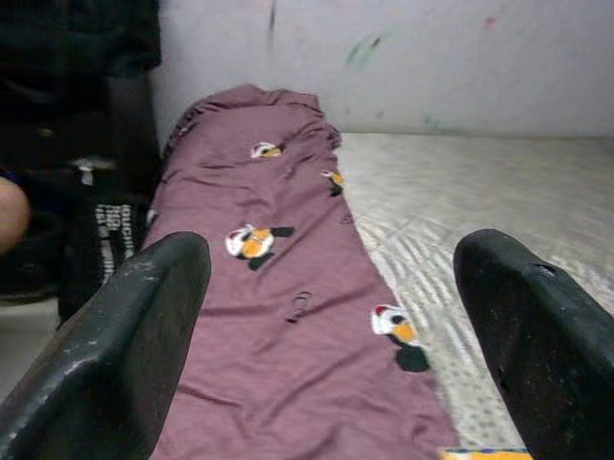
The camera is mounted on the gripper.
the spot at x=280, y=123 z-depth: 117cm
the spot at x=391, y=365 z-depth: 52cm
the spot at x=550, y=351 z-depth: 6cm
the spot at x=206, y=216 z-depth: 81cm
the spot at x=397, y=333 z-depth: 57cm
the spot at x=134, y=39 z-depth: 87cm
